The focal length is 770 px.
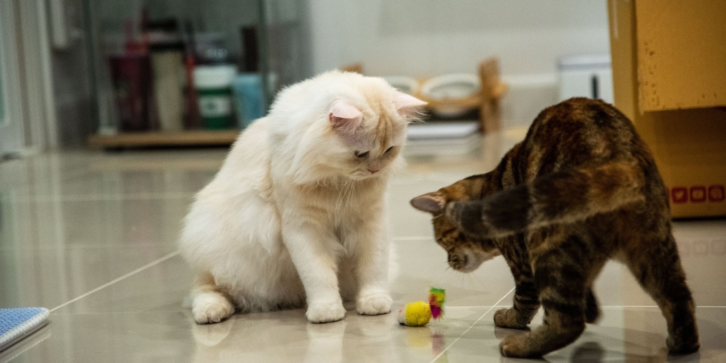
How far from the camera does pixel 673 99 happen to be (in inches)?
91.5

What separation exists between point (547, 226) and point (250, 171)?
2.75 ft

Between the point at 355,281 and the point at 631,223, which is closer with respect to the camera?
the point at 631,223

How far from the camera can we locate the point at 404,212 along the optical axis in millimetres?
3158

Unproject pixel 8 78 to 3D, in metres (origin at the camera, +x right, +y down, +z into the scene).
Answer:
(-2.51, -0.73, 5.49)

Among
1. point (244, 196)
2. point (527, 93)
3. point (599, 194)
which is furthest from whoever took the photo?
point (527, 93)

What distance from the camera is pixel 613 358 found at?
1524mm

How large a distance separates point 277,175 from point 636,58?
1.39 meters

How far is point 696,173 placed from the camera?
2.68 m

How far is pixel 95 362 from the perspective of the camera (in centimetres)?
168

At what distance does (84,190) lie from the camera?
4125 mm

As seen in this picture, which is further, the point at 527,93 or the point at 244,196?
the point at 527,93

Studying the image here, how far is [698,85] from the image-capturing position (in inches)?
91.2

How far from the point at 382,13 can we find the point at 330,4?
0.38 metres

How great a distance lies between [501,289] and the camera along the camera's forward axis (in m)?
2.09

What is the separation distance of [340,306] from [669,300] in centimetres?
76

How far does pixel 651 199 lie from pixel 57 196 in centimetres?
333

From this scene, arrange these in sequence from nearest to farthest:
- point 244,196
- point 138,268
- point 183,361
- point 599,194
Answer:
point 599,194, point 183,361, point 244,196, point 138,268

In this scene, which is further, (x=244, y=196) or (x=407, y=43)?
(x=407, y=43)

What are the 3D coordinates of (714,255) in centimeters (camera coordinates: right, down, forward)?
(103, 22, 227)

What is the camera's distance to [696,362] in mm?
1457

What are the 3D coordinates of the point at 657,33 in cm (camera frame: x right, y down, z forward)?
(89, -44, 233)

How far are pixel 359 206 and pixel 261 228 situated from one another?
24cm
